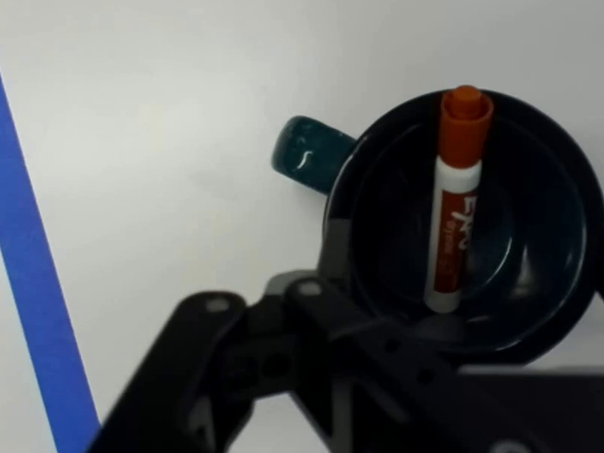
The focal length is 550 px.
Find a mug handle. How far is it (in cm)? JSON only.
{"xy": [311, 155], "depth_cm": 21.1}
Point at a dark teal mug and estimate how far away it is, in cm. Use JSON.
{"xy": [555, 251], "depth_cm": 21.6}
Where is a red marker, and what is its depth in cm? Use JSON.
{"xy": [455, 213], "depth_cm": 21.0}
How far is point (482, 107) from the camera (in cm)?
18.6
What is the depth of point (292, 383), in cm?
11.9
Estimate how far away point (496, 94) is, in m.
0.199
